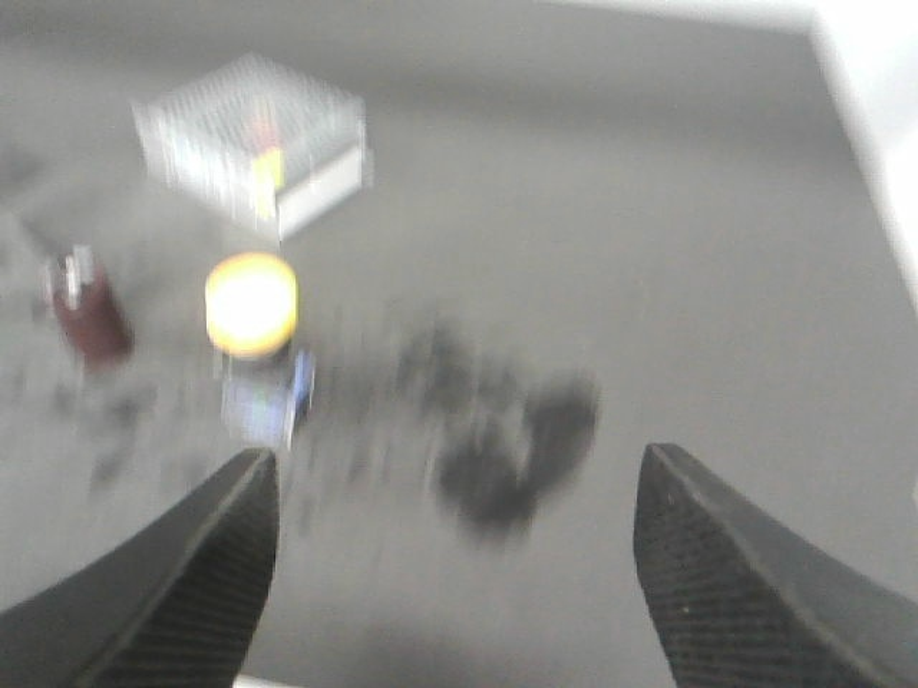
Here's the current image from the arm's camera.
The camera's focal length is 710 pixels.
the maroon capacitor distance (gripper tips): 11.8 inches
